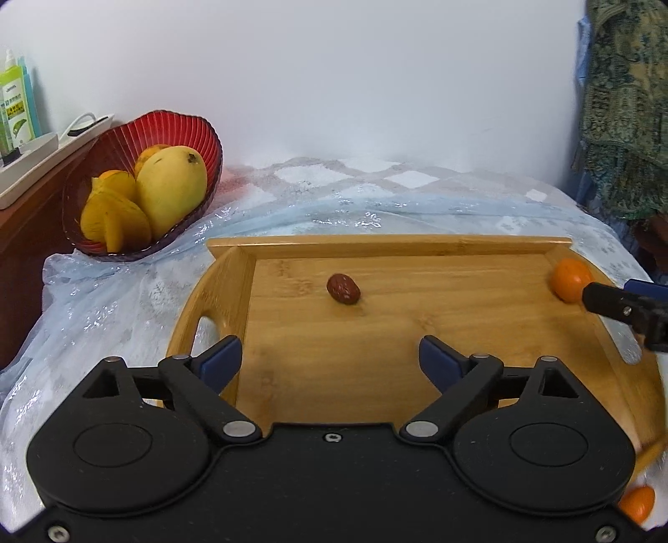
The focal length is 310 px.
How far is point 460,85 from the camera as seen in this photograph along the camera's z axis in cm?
45.7

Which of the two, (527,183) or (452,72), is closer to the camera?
(452,72)

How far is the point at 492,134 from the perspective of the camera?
0.52m

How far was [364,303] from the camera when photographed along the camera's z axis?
0.765 ft

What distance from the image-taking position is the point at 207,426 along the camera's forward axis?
2.38 inches

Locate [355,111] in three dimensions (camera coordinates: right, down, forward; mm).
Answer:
(40, -260, 489)

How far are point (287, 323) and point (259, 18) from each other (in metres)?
0.46

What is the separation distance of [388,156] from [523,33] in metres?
0.38

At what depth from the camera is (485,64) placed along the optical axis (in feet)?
1.40

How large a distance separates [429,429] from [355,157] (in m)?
0.54

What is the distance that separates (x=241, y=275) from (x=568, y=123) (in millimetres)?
718

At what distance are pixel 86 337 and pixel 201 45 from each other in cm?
45.6

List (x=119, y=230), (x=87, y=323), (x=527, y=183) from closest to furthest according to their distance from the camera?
(x=87, y=323), (x=119, y=230), (x=527, y=183)

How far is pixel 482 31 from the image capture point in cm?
38.4

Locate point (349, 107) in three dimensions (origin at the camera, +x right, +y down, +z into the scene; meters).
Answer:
(0.030, -0.264, 0.485)

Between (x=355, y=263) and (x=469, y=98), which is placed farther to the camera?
(x=469, y=98)

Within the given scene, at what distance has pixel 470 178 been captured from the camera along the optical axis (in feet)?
1.61

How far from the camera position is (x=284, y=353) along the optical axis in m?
0.20

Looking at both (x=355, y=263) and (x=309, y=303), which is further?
(x=355, y=263)

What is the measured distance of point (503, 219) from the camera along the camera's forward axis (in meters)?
0.36

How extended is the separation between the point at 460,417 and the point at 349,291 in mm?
162

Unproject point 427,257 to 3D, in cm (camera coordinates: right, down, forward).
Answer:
(8.7, -0.5, 27.5)

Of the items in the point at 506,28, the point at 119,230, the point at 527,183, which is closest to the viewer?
the point at 119,230
